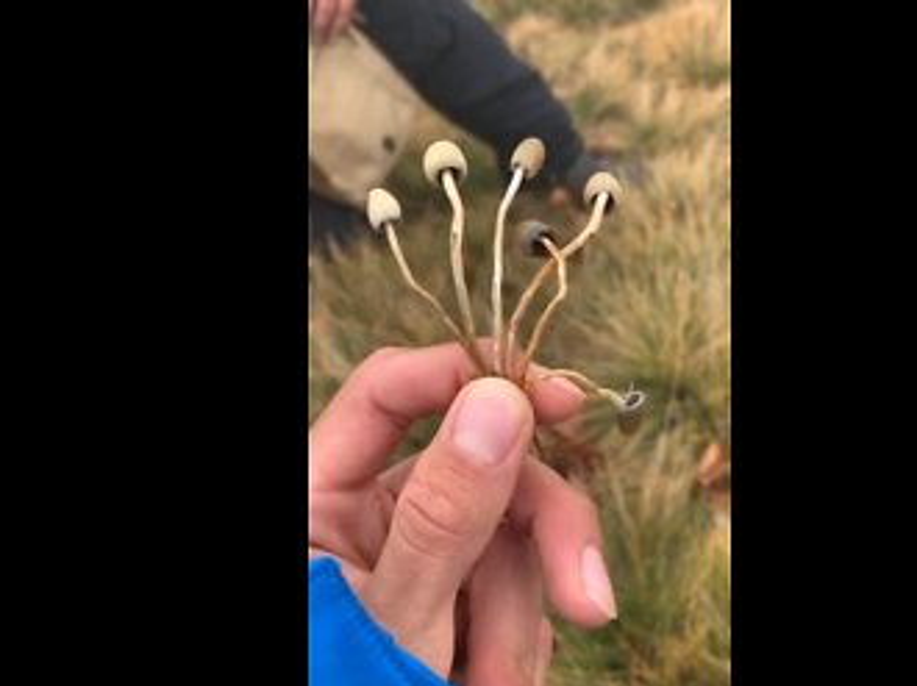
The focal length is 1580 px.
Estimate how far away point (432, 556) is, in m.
0.317
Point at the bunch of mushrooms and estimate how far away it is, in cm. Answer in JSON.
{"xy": [534, 243], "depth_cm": 32.9}
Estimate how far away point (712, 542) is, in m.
0.439
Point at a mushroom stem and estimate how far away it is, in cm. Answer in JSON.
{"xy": [501, 273], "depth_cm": 33.0}
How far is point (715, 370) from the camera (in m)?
0.471
